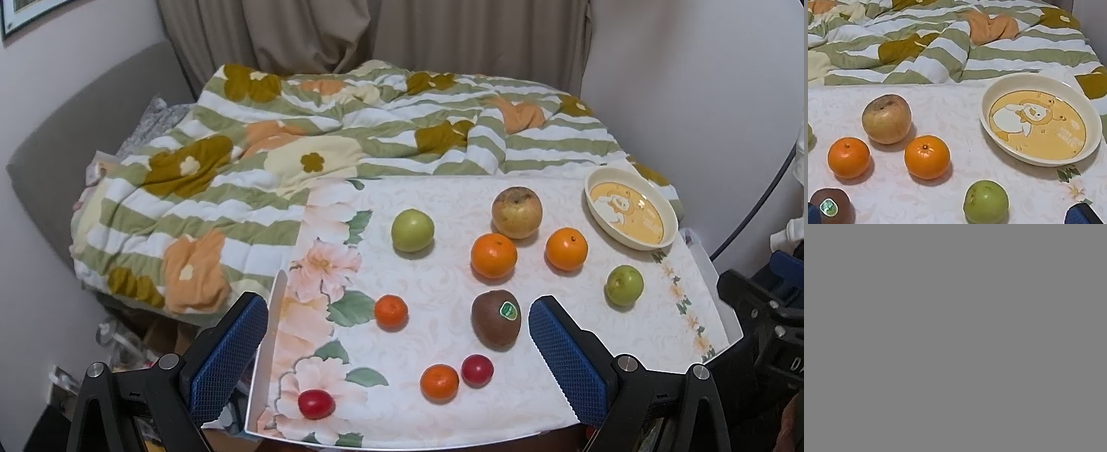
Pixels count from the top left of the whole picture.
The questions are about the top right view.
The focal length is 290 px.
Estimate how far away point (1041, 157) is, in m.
0.40
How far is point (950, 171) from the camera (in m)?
0.39
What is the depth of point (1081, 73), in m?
0.84
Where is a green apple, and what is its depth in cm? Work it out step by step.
Pixel: (985, 202)
Edge pixels: (963, 204), (1008, 204)
Size in the image = 1008 - 963 = 45 px
Real size ≈ 5.2 cm
Depth = focal length * real size / size in the image = 290 * 5.2 / 45 = 33.5 cm
